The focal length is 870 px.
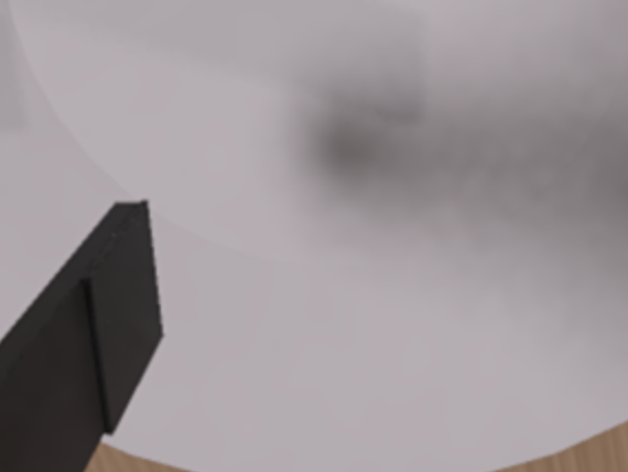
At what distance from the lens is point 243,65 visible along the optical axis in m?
0.16

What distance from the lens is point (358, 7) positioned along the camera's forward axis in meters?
0.15

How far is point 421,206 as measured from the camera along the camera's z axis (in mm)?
166

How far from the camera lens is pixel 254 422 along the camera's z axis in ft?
0.59

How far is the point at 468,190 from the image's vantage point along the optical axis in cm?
16.3
